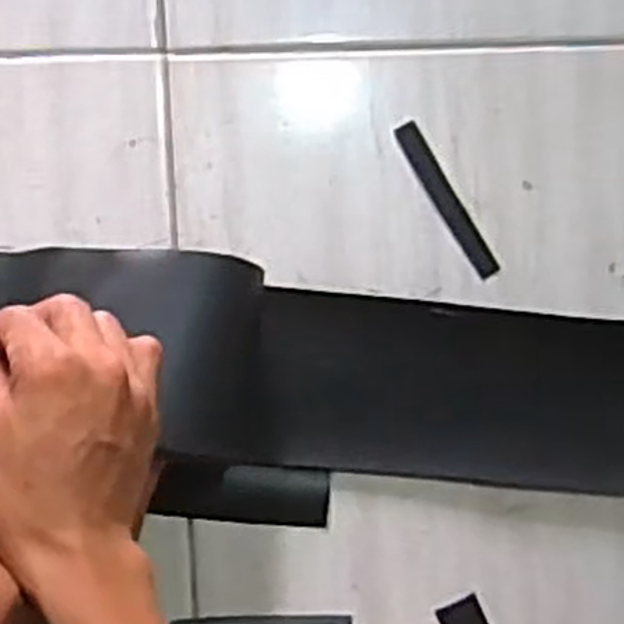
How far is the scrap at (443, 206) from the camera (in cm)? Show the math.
Edges: (400, 124), (490, 276)
Real size ≈ 10.2 cm
Size in pixels = √((490 − 400)² + (276 − 124)²) = 177 px
Focal length ≈ 1070 px
Distance = focal length × real size ÷ size in pixels = 1070 × 10.2 ÷ 177 = 61.7 cm
